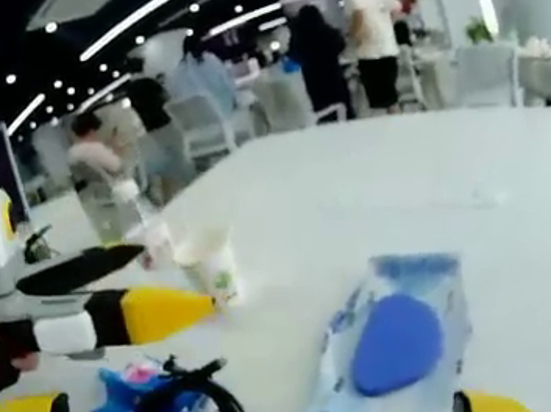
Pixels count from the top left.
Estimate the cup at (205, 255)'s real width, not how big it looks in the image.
About 5.3 centimeters.
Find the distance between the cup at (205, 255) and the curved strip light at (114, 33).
About 498.3 centimeters.
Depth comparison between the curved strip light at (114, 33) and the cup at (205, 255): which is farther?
The curved strip light.
